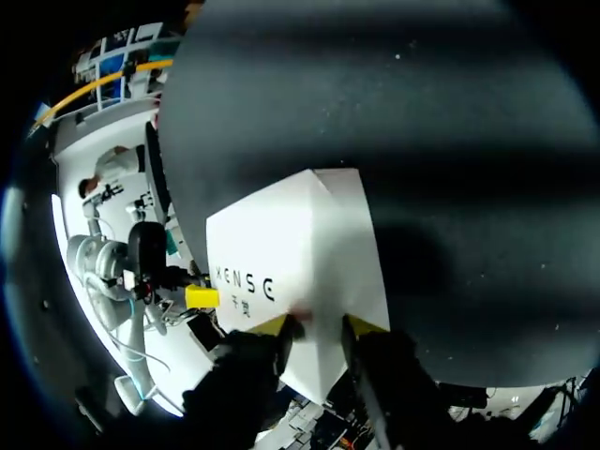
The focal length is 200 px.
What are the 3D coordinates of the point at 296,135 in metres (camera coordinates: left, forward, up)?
(0.013, 0.135, 0.080)

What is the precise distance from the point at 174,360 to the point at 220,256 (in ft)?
11.49

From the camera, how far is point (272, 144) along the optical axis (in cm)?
15.5

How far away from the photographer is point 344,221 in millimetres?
103

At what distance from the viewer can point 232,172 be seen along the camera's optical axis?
0.705 feet

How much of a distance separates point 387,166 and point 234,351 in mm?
121

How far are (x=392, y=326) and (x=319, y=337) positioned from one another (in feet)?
0.29

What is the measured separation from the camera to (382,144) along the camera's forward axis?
0.10 meters

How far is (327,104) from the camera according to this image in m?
0.11

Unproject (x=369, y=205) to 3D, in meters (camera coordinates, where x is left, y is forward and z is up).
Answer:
(-0.036, 0.123, 0.022)

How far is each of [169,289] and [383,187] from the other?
0.24 m

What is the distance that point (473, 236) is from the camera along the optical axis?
0.274 ft

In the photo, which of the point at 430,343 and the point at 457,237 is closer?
the point at 457,237

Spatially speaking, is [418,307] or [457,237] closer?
[457,237]

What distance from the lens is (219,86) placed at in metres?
0.17

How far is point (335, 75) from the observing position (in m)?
0.09

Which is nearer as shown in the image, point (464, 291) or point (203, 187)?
point (464, 291)
